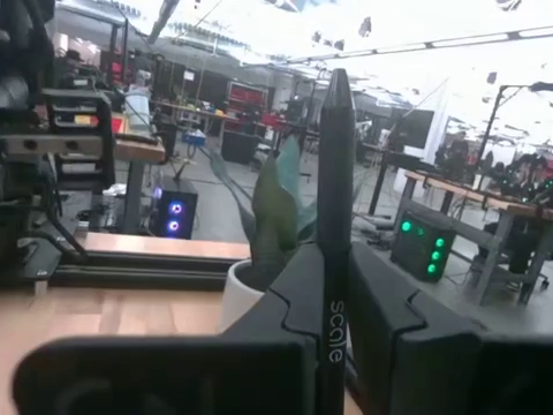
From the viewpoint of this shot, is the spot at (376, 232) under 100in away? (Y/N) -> N
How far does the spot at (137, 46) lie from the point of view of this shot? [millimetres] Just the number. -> 4503
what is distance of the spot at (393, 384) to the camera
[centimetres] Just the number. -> 6.2
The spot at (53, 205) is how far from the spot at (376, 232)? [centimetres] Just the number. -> 376.7
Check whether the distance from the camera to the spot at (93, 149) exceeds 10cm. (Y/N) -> Y
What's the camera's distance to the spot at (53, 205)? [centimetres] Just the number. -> 46.4
